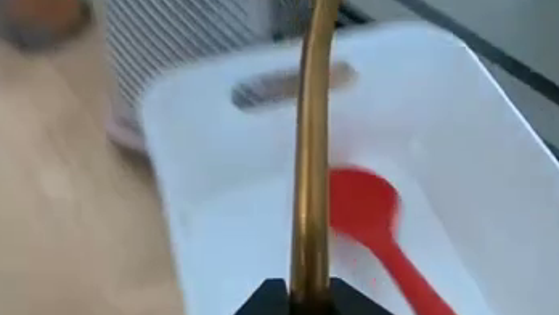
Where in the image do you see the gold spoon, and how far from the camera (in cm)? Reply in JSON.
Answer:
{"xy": [312, 111], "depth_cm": 10.4}

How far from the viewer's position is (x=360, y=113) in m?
0.259

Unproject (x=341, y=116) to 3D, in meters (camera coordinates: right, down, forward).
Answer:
(0.029, -0.019, 0.258)

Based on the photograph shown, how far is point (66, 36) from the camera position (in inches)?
14.00

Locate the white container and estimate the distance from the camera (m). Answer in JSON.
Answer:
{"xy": [489, 159], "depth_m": 0.216}

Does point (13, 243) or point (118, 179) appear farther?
point (118, 179)

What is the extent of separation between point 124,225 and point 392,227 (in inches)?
5.30

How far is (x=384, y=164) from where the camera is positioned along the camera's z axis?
27.3cm

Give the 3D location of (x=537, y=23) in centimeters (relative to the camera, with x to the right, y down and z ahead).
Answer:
(83.3, -43.0, 177.6)

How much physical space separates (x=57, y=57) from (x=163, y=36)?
160 mm

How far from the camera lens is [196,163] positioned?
24.6 centimetres

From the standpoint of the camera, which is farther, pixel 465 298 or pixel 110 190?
pixel 110 190

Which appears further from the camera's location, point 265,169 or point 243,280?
point 265,169

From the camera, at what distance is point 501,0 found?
1.864m

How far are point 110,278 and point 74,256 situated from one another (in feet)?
0.078

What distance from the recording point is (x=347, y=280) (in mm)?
239

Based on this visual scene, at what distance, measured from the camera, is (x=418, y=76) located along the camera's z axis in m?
0.241

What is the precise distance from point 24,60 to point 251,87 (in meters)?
0.203

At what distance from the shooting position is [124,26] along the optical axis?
22.9 cm
